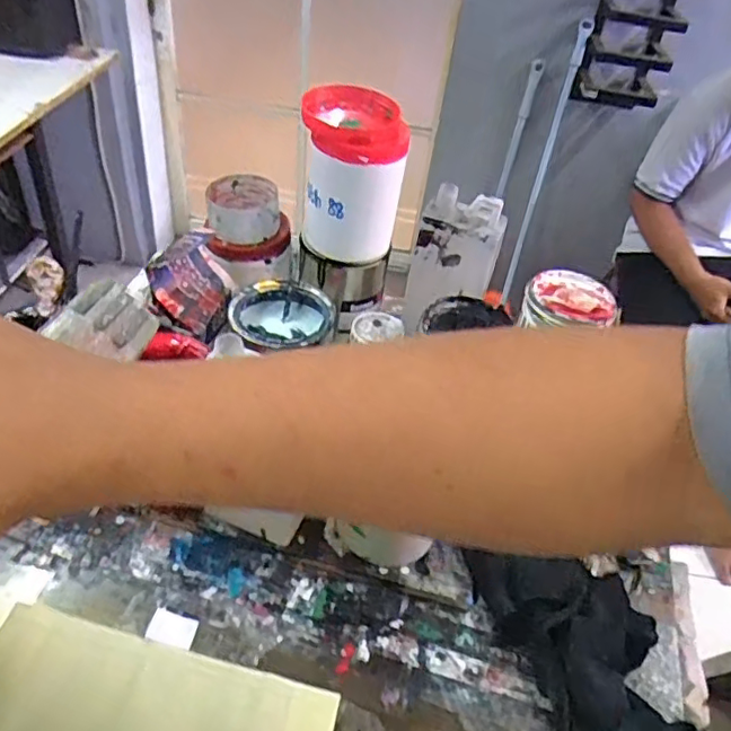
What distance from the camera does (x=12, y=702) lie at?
487mm

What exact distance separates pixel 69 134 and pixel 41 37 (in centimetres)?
29.1

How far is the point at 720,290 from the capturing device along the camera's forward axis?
1459mm

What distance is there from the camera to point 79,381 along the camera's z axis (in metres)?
0.20

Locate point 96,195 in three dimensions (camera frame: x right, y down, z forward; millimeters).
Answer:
(-927, -585, 2194)

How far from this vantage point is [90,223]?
229.6 centimetres

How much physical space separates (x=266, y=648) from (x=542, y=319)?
448 mm

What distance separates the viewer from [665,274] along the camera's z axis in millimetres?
1523

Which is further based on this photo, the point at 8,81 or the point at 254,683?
the point at 8,81

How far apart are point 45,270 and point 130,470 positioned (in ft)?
1.62

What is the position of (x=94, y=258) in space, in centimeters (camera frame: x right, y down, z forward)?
(-101.7, -40.0, 238.7)

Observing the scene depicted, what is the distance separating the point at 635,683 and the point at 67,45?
202.7 cm

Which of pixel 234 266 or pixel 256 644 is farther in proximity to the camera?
pixel 234 266

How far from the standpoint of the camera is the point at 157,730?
19.94 inches

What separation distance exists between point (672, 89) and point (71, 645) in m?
1.95

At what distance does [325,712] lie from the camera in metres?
0.54

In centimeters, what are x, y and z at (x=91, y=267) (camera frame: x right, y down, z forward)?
(-98.3, -35.1, 228.8)

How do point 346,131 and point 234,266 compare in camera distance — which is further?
point 234,266

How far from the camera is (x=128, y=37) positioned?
1.86 meters

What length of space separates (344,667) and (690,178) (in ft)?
4.69

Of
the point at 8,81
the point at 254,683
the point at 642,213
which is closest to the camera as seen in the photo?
the point at 254,683

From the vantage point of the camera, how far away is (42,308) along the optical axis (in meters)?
0.63

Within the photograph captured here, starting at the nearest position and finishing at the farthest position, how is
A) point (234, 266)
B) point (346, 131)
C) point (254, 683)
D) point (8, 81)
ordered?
1. point (254, 683)
2. point (346, 131)
3. point (234, 266)
4. point (8, 81)
